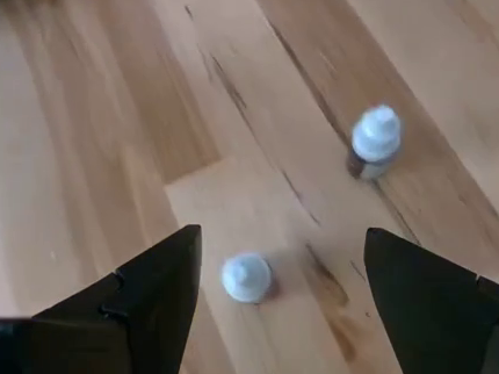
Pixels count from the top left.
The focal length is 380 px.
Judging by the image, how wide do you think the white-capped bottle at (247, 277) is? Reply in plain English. Around 19 mm across.
